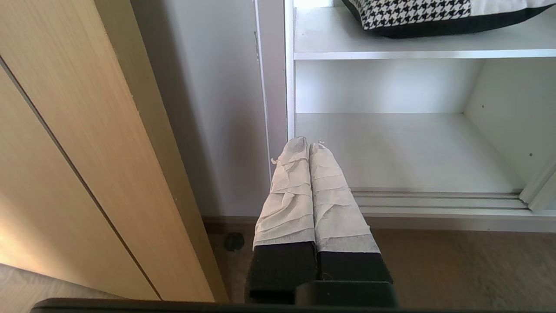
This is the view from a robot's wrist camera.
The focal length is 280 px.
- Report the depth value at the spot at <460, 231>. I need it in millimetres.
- 909 mm or so.
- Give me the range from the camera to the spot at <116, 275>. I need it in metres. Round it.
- About 0.66 m from the camera.
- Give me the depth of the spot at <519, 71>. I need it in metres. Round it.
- I'd estimate 0.91 m.
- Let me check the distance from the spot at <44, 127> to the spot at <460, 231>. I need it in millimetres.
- Around 1081 mm, point to point.
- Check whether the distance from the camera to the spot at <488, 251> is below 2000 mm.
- yes
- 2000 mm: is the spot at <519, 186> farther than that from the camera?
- no
